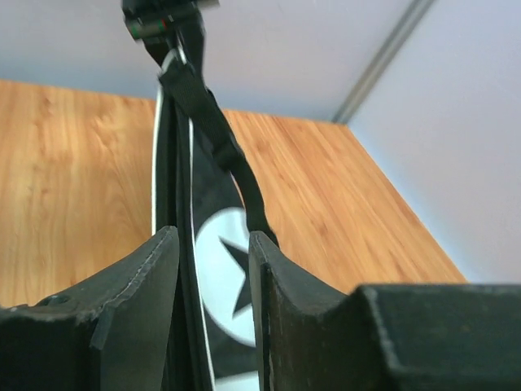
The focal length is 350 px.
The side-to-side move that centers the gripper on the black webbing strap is 2.6 cm left.
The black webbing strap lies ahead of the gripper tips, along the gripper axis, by 13.9 cm.
